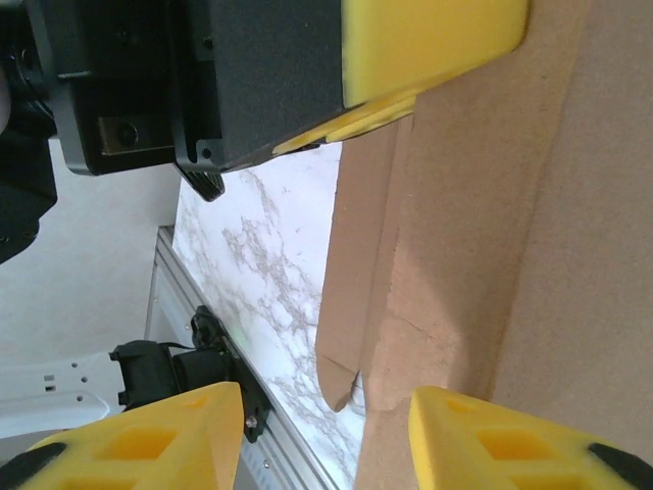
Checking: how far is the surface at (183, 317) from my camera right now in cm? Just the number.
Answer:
64.6
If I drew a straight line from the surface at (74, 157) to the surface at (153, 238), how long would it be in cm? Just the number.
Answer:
67.0
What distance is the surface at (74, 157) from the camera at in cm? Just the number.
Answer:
9.7
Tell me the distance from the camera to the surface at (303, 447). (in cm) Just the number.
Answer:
40.8
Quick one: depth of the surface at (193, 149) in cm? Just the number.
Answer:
10.5
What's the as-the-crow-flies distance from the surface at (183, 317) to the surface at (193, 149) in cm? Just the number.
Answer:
59.2
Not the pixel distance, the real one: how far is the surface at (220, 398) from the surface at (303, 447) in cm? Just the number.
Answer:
37.1
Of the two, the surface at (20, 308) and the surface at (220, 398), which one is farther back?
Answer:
surface at (20, 308)
